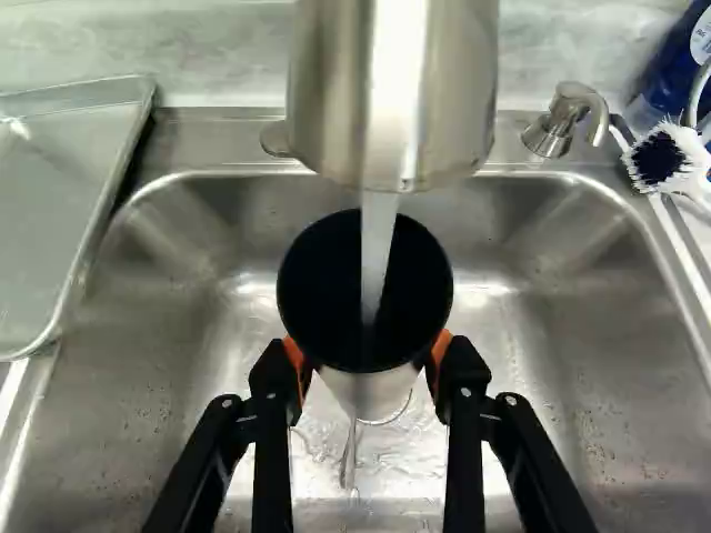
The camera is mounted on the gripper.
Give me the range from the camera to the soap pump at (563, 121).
Approx. 0.270 meters.
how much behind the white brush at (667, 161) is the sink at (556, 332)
Approx. 0.124 meters.
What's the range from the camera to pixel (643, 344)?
Approx. 0.260 meters.
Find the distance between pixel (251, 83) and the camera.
Approx. 0.318 meters.
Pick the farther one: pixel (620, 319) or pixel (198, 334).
Pixel (198, 334).
